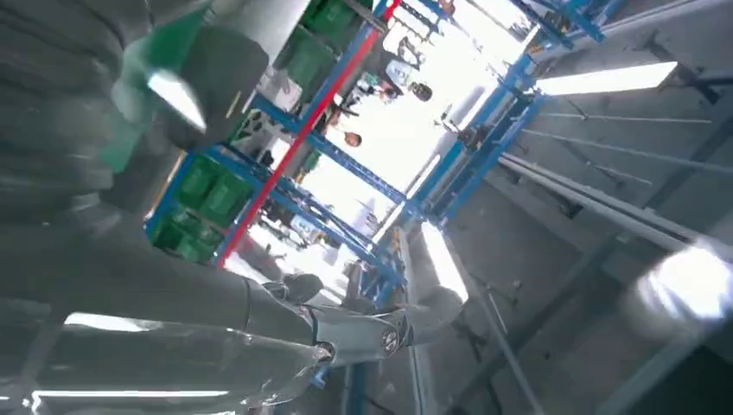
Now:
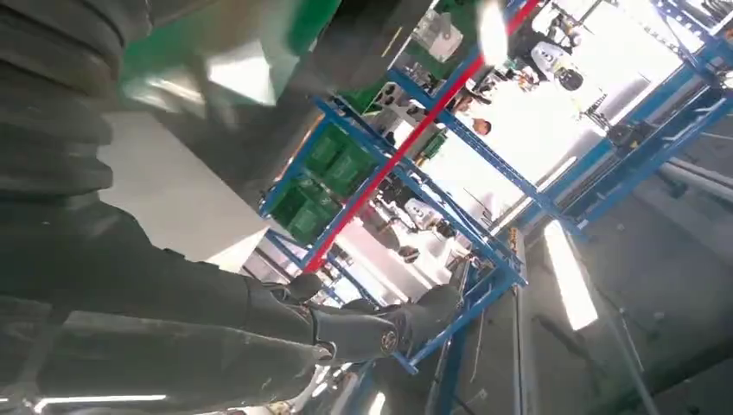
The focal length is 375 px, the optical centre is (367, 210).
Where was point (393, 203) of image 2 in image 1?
[279, 222]
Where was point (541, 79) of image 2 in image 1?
[398, 93]
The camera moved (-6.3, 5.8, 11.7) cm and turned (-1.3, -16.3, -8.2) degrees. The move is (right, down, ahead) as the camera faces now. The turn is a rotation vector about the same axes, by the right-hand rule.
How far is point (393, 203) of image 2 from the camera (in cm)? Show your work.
Match in image 1: (279, 222)
Lens distortion: small
With the camera's turn undone = (279, 222) rotated by (1.3, 16.3, 8.2) degrees = (387, 208)
Parallax in x = 387 - 393 = -6 px, too small to triangulate
Depth ≈ 368.5 cm
